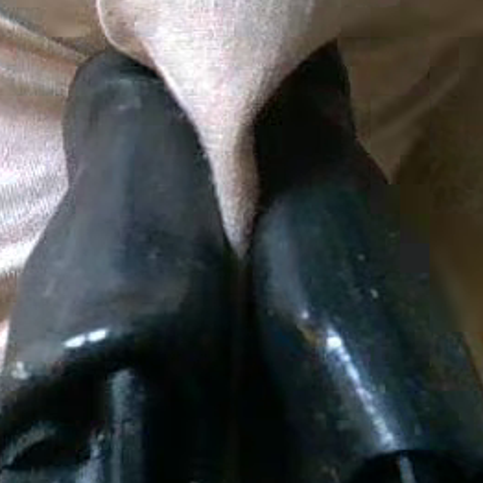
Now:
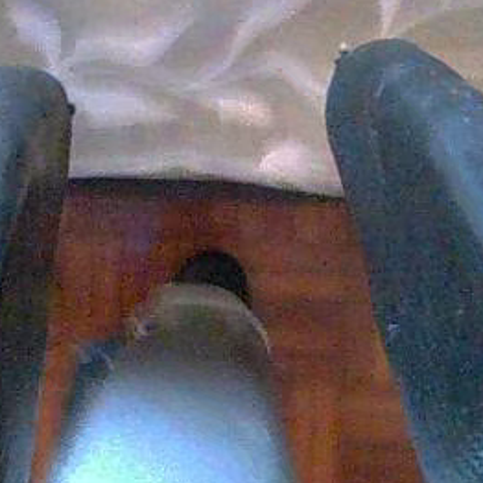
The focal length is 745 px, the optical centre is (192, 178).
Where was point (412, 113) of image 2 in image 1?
moved
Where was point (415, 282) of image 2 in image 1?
on the gripper
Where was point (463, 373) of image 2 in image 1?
on the gripper
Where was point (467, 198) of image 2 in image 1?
moved
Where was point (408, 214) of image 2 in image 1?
on the gripper
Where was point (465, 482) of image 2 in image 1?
on the gripper
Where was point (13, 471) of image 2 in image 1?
on the gripper
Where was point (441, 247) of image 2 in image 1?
on the gripper
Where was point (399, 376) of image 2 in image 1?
on the gripper
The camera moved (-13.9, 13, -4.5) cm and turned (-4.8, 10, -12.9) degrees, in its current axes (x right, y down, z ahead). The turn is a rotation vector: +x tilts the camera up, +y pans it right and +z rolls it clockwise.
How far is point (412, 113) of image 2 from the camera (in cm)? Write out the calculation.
Same point in image 1: it moved, so can't triangulate
Estimated depth ≈ 7.5 cm
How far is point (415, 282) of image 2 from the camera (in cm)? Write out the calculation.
Same point in image 1: it moves with the camera, so can't triangulate
Estimated depth ≈ 7.2 cm
